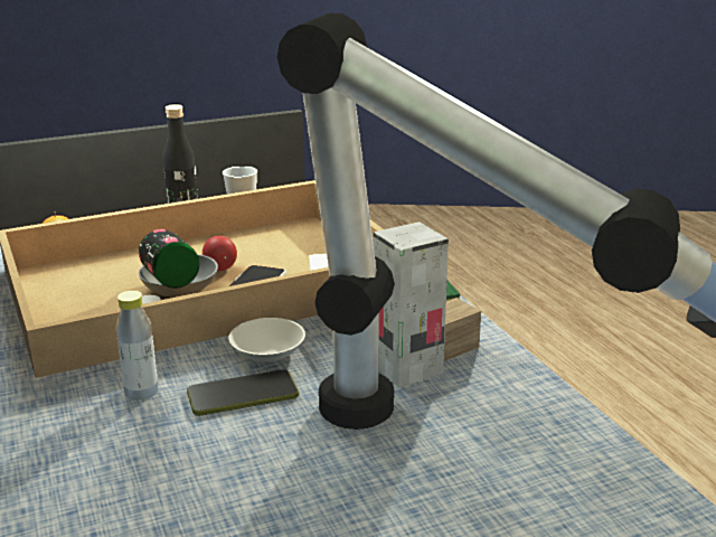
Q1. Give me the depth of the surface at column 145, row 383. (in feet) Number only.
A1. 3.9

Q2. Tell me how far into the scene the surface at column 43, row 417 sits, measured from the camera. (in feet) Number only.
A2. 3.8

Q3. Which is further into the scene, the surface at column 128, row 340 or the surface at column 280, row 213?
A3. surface at column 280, row 213

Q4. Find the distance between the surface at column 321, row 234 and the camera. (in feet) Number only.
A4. 5.6

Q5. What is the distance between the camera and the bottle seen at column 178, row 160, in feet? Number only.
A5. 5.6

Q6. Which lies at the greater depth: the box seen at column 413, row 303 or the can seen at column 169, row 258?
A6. can

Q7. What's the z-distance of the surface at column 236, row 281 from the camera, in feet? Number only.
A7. 4.9

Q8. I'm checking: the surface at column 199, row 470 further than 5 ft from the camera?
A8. No.

